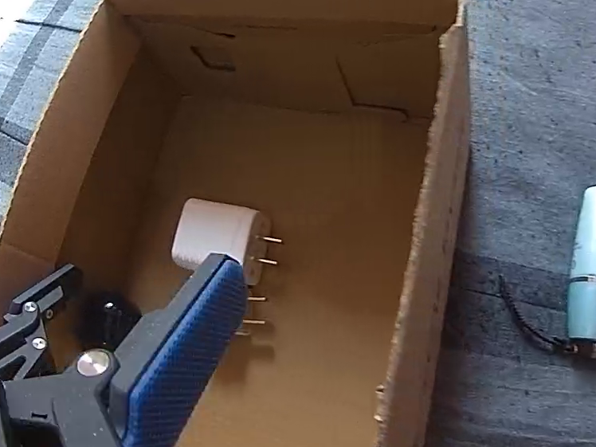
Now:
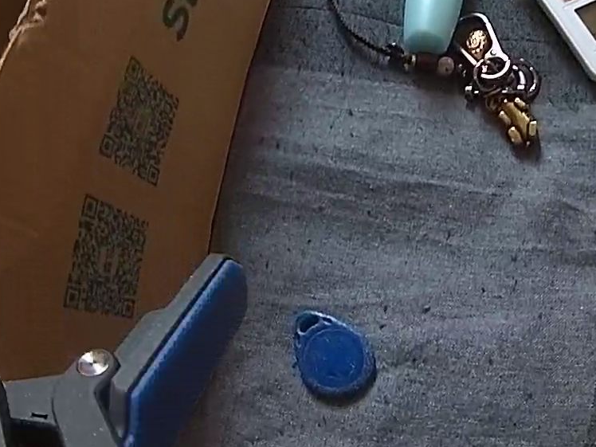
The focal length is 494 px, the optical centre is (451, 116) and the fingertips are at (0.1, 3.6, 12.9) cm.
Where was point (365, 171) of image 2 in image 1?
[539, 437]
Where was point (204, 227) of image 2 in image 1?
out of view
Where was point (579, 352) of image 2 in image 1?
out of view
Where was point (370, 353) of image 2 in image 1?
out of view
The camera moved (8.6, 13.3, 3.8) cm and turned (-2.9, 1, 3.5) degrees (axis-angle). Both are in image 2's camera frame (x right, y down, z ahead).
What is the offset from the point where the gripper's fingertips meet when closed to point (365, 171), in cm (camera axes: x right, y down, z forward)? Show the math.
Same point in image 1: (539, 437)
Lens distortion: too large to triangulate
Depth: about 18.7 cm
Right of the camera = (x - centre x) * depth / focal length = (365 - 451) * 18.7 / 494 = -3.3 cm
Down from the camera = (y - centre y) * depth / focal length = (171 - 116) * 18.7 / 494 = 2.1 cm
Offset = (right, down, depth) - fingertips = (-3.3, 2.1, 18.7) - (0.1, 3.6, 12.9) = (-3.4, -1.5, 5.8) cm
Between the fingers? no
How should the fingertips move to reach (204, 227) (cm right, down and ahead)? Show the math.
Same point in image 1: out of view, so can't triangulate
Depth: about 17.0 cm
Right of the camera: about -9.5 cm
Down from the camera: about 4.3 cm
Offset = (right, down, depth) - fingertips = (-9.5, 4.3, 17.0) - (0.1, 3.6, 12.9) = (-9.6, 0.7, 4.1) cm
Between the fingers? no
